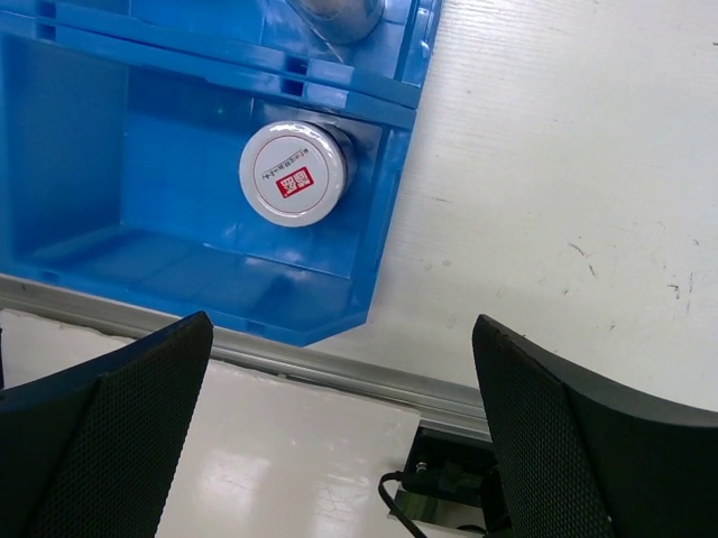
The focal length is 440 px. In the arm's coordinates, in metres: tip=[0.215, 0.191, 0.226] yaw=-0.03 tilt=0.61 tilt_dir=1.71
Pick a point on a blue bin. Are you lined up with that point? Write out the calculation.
Blue bin: pixel (126, 207)
Where the gripper would land if lowered straight down: (378, 232)
Error right in the picture ~ -0.218 m
Error up in the picture ~ 0.007 m
Picture right, in the arm's axes = (cos(yaw), sin(yaw)) = (cos(-0.03), sin(-0.03)) = (1.000, -0.030)
Picture up, in the arm's axes = (-sin(yaw), cos(yaw)) = (0.030, 1.000)
Move = error right * picture right + error up * picture up = -0.218 * (1.000, -0.030) + 0.007 * (0.030, 1.000) = (-0.218, 0.014) m
Target = tip + move = (0.215, 0.191) + (-0.218, 0.014) = (-0.003, 0.205) m
Length of the move = sqrt((-0.218)**2 + 0.014**2) = 0.218 m
Lined up (within 0.02 m)? 0.218 >= 0.02, so no
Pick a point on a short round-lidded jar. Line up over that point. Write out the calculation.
Short round-lidded jar: pixel (297, 165)
Where the gripper would land if lowered straight down: (378, 232)
Error right in the picture ~ -0.043 m
Error up in the picture ~ 0.047 m
Picture right, in the arm's axes = (cos(yaw), sin(yaw)) = (cos(-0.03), sin(-0.03)) = (1.000, -0.030)
Picture up, in the arm's axes = (-sin(yaw), cos(yaw)) = (0.030, 1.000)
Move = error right * picture right + error up * picture up = -0.043 * (1.000, -0.030) + 0.047 * (0.030, 1.000) = (-0.042, 0.048) m
Target = tip + move = (0.215, 0.191) + (-0.042, 0.048) = (0.173, 0.239) m
Length of the move = sqrt((-0.042)**2 + 0.048**2) = 0.064 m
Lined up before moving (within 0.02 m)? 0.064 >= 0.02, so no
